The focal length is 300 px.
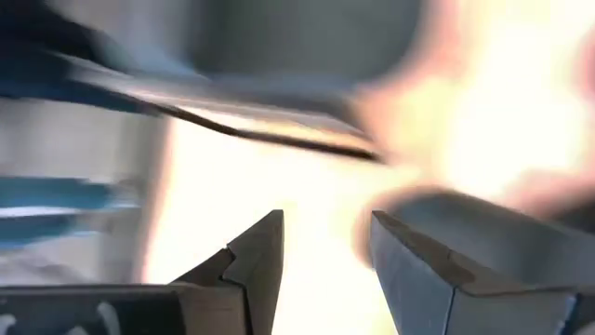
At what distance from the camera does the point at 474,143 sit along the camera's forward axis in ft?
0.91

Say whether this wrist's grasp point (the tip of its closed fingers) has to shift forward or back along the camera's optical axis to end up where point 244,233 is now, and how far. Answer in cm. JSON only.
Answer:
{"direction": "back", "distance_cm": 2.7}

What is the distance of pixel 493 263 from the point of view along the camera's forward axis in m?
0.22

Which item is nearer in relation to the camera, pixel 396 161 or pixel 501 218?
pixel 501 218

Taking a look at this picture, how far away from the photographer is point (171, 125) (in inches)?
16.70

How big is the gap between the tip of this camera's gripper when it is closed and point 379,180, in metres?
0.21

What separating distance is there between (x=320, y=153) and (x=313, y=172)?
23 mm

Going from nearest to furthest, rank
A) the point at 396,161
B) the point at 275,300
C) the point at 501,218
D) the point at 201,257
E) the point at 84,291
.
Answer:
the point at 84,291
the point at 275,300
the point at 501,218
the point at 396,161
the point at 201,257

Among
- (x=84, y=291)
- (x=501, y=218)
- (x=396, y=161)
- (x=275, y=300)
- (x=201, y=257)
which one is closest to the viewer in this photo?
(x=84, y=291)

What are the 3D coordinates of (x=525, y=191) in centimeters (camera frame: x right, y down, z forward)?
(19.7, 1.8, 26.0)

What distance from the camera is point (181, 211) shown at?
40.9 cm

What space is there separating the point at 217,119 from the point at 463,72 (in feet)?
0.94

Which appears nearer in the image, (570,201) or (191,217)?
(570,201)

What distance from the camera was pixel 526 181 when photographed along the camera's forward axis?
26.0cm

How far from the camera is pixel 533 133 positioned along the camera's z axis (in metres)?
0.26

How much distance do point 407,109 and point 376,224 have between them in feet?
0.77

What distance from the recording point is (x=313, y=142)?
340 millimetres

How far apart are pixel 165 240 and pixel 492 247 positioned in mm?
387

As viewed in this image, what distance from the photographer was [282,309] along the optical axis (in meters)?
0.34

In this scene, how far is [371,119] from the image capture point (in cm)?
31.7

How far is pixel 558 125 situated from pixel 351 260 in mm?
221

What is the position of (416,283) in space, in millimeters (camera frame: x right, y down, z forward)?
(28, 27, 71)

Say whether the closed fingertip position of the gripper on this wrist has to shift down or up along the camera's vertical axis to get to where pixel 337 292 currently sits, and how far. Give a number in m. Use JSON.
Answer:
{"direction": "down", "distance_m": 0.111}

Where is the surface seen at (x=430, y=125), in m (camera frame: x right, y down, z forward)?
(0.128, -0.044, 0.294)

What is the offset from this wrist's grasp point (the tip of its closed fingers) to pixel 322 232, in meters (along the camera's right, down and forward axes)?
(0.014, 0.049, 0.220)

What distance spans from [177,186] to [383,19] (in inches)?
13.05
